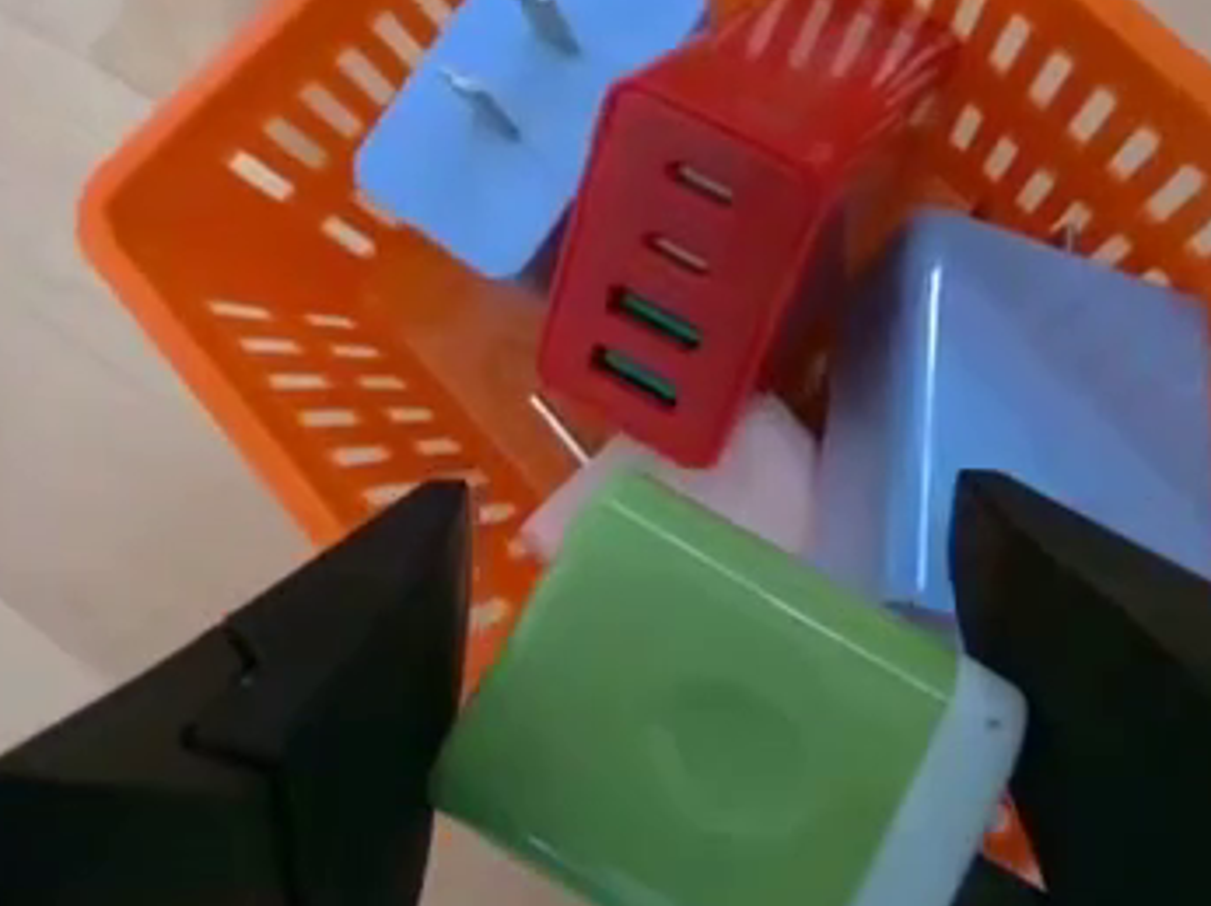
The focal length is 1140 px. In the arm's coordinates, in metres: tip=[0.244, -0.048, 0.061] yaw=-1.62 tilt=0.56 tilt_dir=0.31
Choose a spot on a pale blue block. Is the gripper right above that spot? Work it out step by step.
Pale blue block: at (1020, 428)
Where the gripper would land: (726, 532)
Offset right in the image ≈ 0.029 m
Offset up in the image ≈ 0.011 m
Image right, in the arm's axes = (cos(yaw), sin(yaw)) = (cos(-1.62), sin(-1.62)) = (-0.049, -0.999)
Image up, in the arm's axes = (-sin(yaw), cos(yaw)) = (0.999, -0.049)
Move = offset right × image right + offset up × image up = 0.029 × (-0.049, -0.999) + 0.011 × (0.999, -0.049) = (0.010, -0.030) m
Goal = tip + move = (0.244, -0.048) + (0.010, -0.030) = (0.254, -0.078) m
Length of the move = √(0.010² + (-0.030)²) = 0.032 m
Lined up (within 0.02 m)? 0.032 ≥ 0.02, so no
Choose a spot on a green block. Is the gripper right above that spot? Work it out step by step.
Green block: at (691, 694)
Where the gripper would land: (726, 532)
Offset right in the image ≈ 0.002 m
Offset up in the image ≈ -0.011 m
Image right, in the arm's axes = (cos(yaw), sin(yaw)) = (cos(-1.62), sin(-1.62)) = (-0.049, -0.999)
Image up, in the arm's axes = (-sin(yaw), cos(yaw)) = (0.999, -0.049)
Move = offset right × image right + offset up × image up = 0.002 × (-0.049, -0.999) + (-0.011) × (0.999, -0.049) = (-0.011, -0.001) m
Goal = tip + move = (0.244, -0.048) + (-0.011, -0.001) = (0.233, -0.049) m
Length of the move = √((-0.011)² + (-0.001)²) = 0.011 m
Lined up (within 0.02 m)? 0.011 < 0.02, so yes
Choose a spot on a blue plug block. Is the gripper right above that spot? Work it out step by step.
Blue plug block: at (516, 47)
Where the gripper would land: (726, 532)
Offset right in the image ≈ -0.027 m
Offset up in the image ≈ 0.060 m
Image right, in the arm's axes = (cos(yaw), sin(yaw)) = (cos(-1.62), sin(-1.62)) = (-0.049, -0.999)
Image up, in the arm's axes = (-sin(yaw), cos(yaw)) = (0.999, -0.049)
Move = offset right × image right + offset up × image up = -0.027 × (-0.049, -0.999) + 0.060 × (0.999, -0.049) = (0.061, 0.024) m
Goal = tip + move = (0.244, -0.048) + (0.061, 0.024) = (0.305, -0.024) m
Length of the move = √(0.061² + 0.024²) = 0.066 m
Lined up (within 0.02 m)? 0.066 ≥ 0.02, so no
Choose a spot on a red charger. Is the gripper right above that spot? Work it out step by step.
Red charger: at (705, 204)
Where the gripper would land: (726, 532)
Offset right in the image ≈ -0.002 m
Offset up in the image ≈ 0.034 m
Image right, in the arm's axes = (cos(yaw), sin(yaw)) = (cos(-1.62), sin(-1.62)) = (-0.049, -0.999)
Image up, in the arm's axes = (-sin(yaw), cos(yaw)) = (0.999, -0.049)
Move = offset right × image right + offset up × image up = -0.002 × (-0.049, -0.999) + 0.034 × (0.999, -0.049) = (0.034, 0.000) m
Goal = tip + move = (0.244, -0.048) + (0.034, 0.000) = (0.278, -0.048) m
Length of the move = √(0.034² + 0.000²) = 0.034 m
Lined up (within 0.02 m)? 0.034 ≥ 0.02, so no
